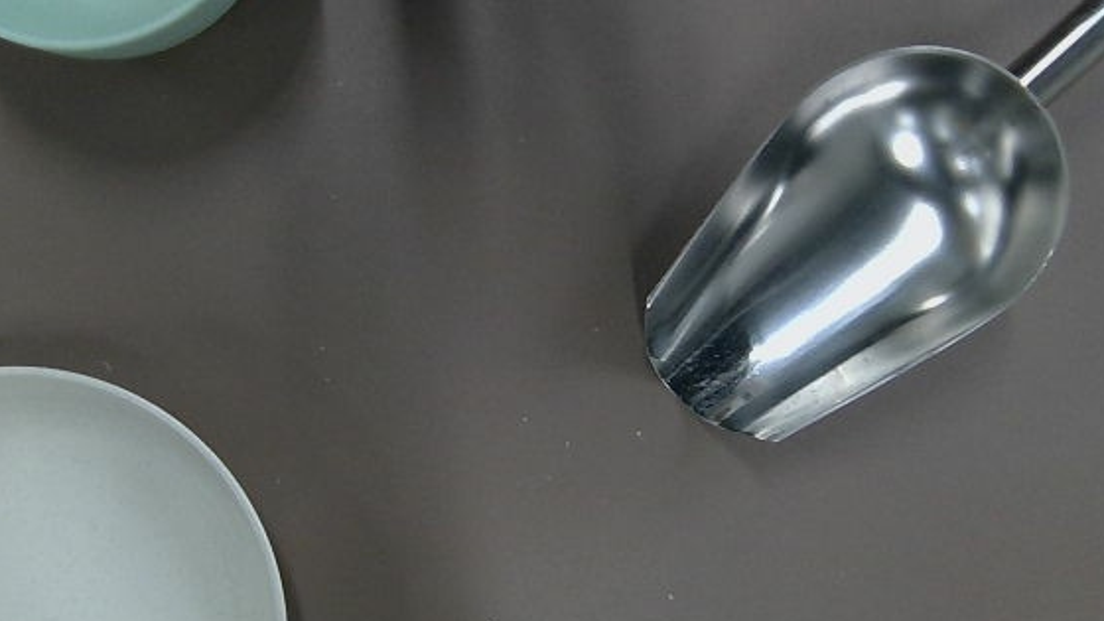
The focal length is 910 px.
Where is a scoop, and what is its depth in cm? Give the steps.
Location: (899, 211)
Edge pixels: (830, 79), (975, 328)
Size in the image = √((975 − 830)² + (328 − 79)²) = 288 px
True size ≈ 10.0 cm
Distance from the camera = focal length × true size / size in the image = 910 × 10.0 / 288 = 31.6 cm
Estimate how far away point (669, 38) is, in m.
0.345
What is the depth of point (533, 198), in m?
0.348
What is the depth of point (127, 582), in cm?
35.5
